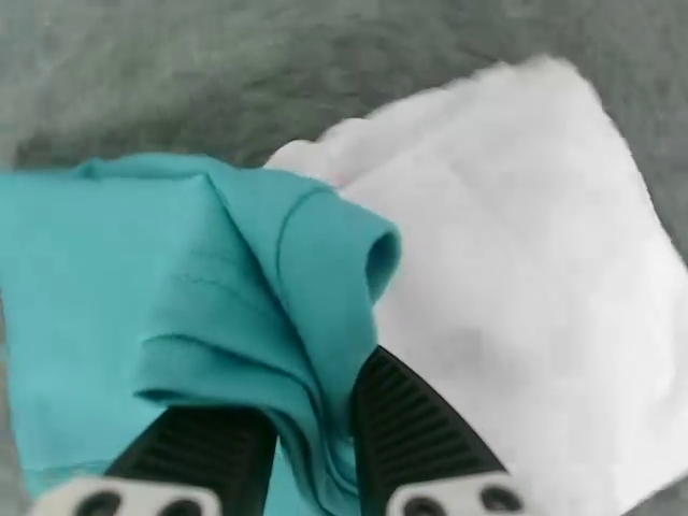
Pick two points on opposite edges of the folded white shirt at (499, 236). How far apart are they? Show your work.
Actual span ≈ 17.6 cm
Endpoints: (411, 95), (659, 488)
Apparent span = sqrt((659 - 411)^2 + (488 - 95)^2) = 465 px
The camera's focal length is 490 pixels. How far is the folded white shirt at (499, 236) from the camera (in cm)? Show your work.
Depth = focal length * actual span / apparent span = 490 * 17.6 / 465 = 18.5 cm
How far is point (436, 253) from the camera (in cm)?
17.8
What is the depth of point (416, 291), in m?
0.178
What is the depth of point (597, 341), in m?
0.179
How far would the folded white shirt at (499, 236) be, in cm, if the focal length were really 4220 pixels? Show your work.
Depth = focal length * actual span / apparent span = 4220 * 17.6 / 465 = 159.7 cm
